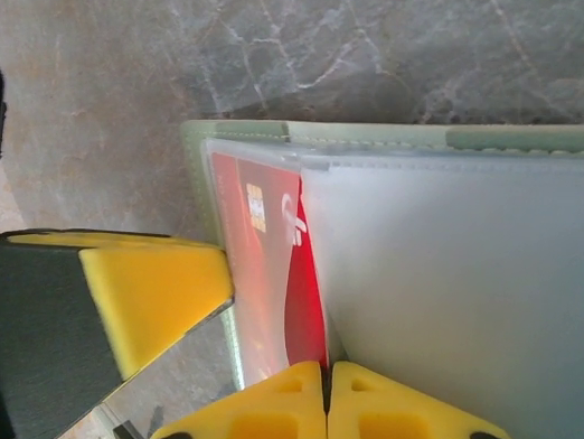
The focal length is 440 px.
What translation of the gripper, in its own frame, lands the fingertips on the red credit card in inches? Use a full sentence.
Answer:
The hand-frame displacement from the fingertips to the red credit card is 0.7 inches to the left, 0.0 inches up and 1.3 inches forward.
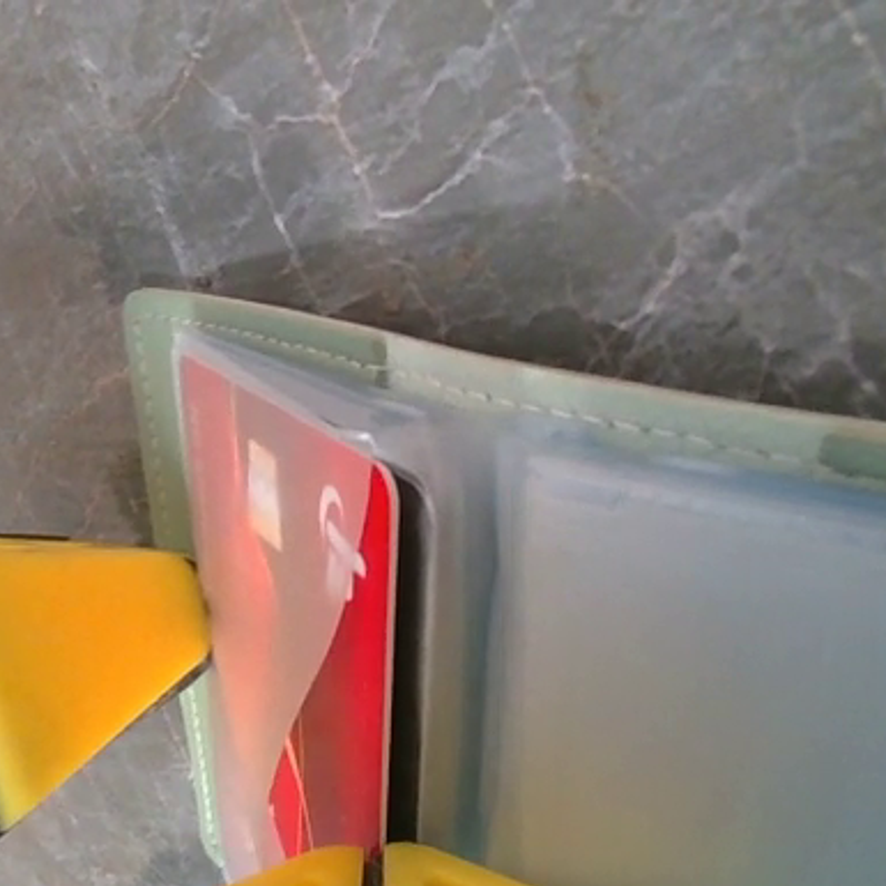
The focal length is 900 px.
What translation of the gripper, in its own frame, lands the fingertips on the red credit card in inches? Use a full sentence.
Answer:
The hand-frame displacement from the fingertips to the red credit card is 0.6 inches to the left, 0.7 inches up and 1.7 inches forward.
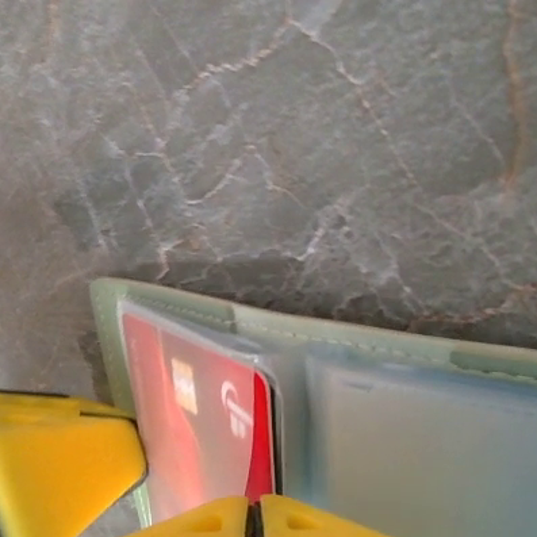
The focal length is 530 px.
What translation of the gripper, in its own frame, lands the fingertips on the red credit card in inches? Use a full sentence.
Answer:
The hand-frame displacement from the fingertips to the red credit card is 0.5 inches to the left, 0.2 inches up and 1.1 inches forward.
